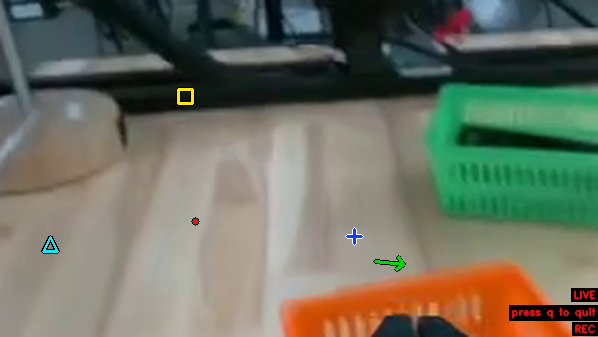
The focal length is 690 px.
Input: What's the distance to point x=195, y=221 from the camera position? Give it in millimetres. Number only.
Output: 483
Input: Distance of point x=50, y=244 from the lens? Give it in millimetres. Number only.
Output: 470
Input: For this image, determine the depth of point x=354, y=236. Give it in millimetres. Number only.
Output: 449
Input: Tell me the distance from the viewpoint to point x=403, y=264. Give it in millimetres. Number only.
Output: 415
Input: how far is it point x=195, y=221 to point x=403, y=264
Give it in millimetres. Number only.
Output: 152
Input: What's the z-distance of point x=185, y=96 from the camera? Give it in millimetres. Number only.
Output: 665
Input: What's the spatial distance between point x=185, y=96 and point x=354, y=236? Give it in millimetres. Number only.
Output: 280
